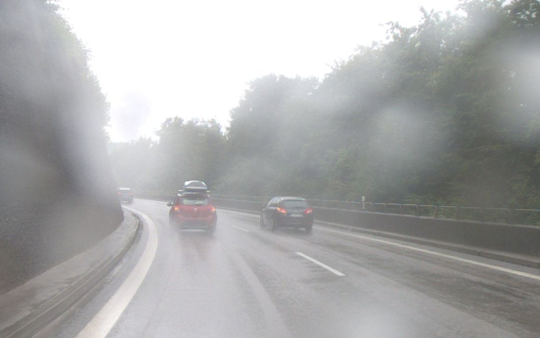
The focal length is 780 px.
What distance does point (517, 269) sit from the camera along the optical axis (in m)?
17.4

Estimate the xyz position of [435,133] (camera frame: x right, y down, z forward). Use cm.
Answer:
(1021, -211, 4861)

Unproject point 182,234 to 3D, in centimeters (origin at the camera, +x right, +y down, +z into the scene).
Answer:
(-319, 226, 2842)

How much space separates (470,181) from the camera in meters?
56.0

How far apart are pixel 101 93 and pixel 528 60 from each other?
25540mm

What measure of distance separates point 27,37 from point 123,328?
417 inches

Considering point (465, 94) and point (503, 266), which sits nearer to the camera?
point (503, 266)

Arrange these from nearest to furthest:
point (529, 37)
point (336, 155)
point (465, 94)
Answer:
point (529, 37) → point (465, 94) → point (336, 155)

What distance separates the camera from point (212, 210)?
94.2ft

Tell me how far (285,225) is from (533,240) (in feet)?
46.5

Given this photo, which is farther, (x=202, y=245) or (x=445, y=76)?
(x=445, y=76)

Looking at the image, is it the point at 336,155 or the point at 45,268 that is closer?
the point at 45,268

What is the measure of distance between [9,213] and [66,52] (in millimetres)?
14169

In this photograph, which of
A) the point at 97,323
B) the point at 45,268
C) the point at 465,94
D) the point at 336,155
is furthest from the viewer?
the point at 336,155

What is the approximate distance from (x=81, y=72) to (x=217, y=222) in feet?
24.9

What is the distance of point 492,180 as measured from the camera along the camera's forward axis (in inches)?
1794

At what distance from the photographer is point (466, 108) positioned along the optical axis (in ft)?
165

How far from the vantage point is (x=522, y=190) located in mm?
36359

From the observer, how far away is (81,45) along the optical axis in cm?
2587

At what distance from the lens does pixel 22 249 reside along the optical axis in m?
11.6

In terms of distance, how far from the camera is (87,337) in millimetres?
8264

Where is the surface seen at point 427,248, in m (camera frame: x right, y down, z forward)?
(4.73, 2.30, 23.72)

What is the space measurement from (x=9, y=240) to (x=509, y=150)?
38599mm
